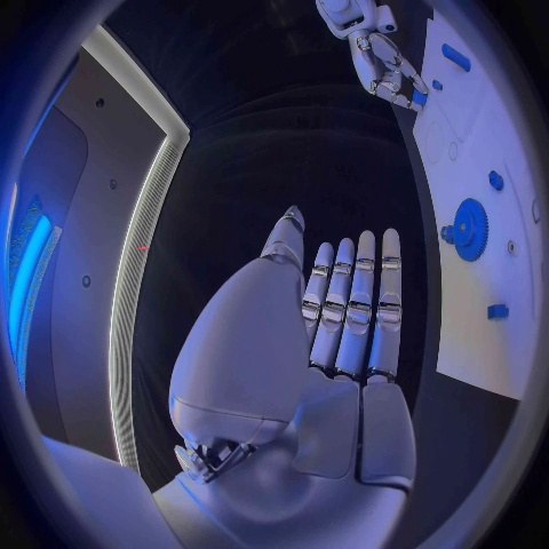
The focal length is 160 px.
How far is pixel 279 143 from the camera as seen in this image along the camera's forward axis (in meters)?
0.79

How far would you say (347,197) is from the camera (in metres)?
0.59

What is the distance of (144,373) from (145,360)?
0.249ft

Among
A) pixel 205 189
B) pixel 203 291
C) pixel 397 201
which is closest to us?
pixel 397 201

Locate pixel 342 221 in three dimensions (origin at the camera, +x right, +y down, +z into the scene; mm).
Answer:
(260, -171, 574)

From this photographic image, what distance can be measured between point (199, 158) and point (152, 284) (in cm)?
85.7

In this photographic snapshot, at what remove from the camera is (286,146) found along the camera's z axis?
76.4 cm

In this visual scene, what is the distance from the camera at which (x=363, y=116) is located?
67.0cm

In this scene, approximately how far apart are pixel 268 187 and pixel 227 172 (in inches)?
13.51

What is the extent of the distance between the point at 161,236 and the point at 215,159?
592 millimetres

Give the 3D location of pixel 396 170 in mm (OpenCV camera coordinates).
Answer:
(562, -394, 545)

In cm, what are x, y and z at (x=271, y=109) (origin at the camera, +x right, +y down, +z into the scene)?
(-3.8, -100.2, 92.5)

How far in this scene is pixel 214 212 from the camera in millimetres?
809

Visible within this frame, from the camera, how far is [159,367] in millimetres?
709

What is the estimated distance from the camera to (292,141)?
0.76 meters

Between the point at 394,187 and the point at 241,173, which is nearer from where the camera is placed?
the point at 394,187

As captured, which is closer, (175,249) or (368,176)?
(368,176)

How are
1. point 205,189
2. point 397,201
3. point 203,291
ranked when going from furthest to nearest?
point 205,189
point 203,291
point 397,201

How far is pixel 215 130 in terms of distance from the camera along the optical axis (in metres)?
1.10

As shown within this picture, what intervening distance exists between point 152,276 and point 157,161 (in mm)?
840

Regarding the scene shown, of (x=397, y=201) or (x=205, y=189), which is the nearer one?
(x=397, y=201)

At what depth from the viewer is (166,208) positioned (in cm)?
102.1

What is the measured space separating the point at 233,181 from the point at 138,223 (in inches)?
32.72
